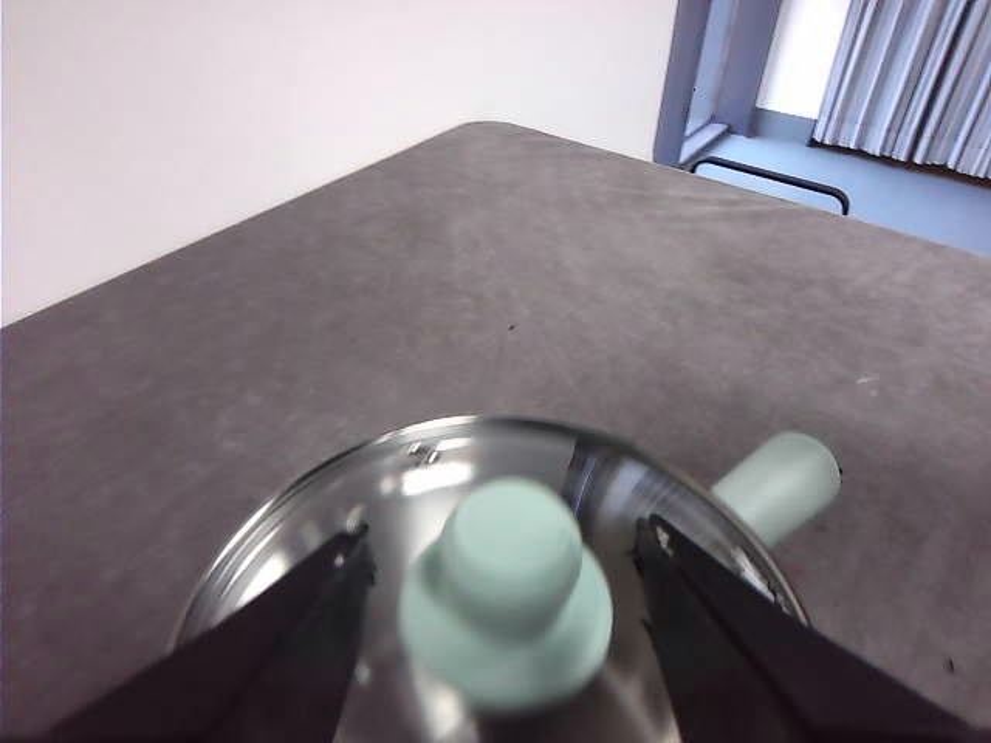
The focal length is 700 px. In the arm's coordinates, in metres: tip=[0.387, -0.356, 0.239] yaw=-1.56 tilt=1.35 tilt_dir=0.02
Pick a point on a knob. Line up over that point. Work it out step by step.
Knob: pixel (511, 596)
Spot straight below the gripper: (508, 595)
Error right in the image: about 0.000 m
Error up in the image: about 0.001 m
Image right, in the arm's axes = (cos(yaw), sin(yaw)) = (cos(-1.56), sin(-1.56)) = (0.011, -1.000)
Image up, in the arm's axes = (-sin(yaw), cos(yaw)) = (1.000, 0.011)
Move = error right * image right + error up * image up = 0.000 * (0.011, -1.000) + 0.001 * (1.000, 0.011) = (0.001, 0.000) m
Target = tip + move = (0.387, -0.356) + (0.001, 0.000) = (0.388, -0.356) m
Length of the move = sqrt(0.001^2 + 0.000^2) = 0.001 m
Lined up before moving (within 0.02 m)? 0.001 < 0.02, so yes
